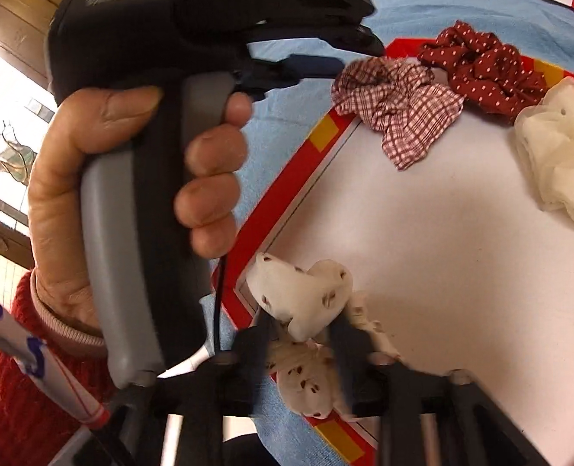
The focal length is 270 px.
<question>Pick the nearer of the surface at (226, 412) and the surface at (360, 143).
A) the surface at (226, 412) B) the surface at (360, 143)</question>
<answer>A)</answer>
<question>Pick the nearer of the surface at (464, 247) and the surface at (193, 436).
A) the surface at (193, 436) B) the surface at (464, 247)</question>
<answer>A)</answer>
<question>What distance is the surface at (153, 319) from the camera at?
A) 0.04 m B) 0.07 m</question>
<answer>B)</answer>
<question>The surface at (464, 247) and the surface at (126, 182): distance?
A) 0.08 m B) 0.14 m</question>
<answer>B)</answer>
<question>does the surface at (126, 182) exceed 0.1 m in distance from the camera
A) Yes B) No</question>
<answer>B)</answer>
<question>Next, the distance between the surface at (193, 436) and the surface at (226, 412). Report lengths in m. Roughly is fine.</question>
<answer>0.02 m</answer>
